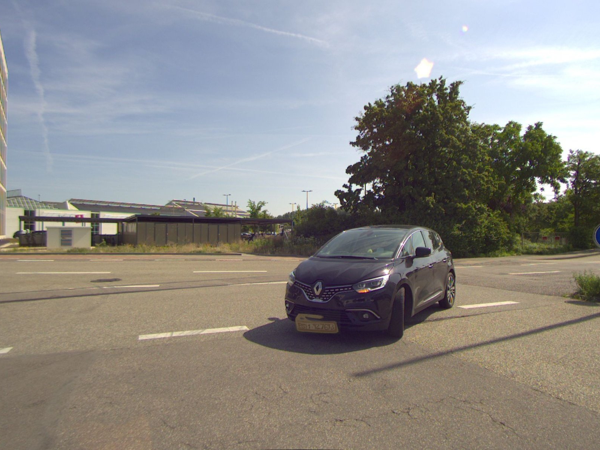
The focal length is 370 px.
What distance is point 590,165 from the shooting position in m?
36.9

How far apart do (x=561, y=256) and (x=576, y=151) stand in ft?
89.3

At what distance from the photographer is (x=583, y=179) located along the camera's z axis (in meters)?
36.1

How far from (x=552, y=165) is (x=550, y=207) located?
3226 cm

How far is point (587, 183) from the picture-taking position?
3607 cm

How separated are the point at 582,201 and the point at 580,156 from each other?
4.43 meters

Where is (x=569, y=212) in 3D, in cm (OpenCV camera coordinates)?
(2950, -128, 3763)

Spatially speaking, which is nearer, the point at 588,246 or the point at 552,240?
the point at 588,246

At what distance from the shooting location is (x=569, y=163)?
37696mm

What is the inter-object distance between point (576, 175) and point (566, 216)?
15.7 feet

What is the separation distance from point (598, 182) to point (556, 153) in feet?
15.7

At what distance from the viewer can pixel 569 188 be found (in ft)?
124

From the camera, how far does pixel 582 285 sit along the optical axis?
25.6 feet

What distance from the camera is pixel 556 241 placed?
3191cm

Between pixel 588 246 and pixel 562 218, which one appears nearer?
pixel 588 246

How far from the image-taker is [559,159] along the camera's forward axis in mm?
35593

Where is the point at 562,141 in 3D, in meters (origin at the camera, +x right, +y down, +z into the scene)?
(29.44, -8.59, 38.55)

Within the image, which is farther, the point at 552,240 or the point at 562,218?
the point at 562,218

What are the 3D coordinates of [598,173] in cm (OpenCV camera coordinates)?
(3074, -487, 3542)

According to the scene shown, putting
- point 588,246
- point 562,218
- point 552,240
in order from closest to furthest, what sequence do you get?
1. point 588,246
2. point 552,240
3. point 562,218

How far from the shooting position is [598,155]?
35.3 meters

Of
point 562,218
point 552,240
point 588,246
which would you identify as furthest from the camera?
point 562,218

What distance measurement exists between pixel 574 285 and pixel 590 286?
0.28 meters
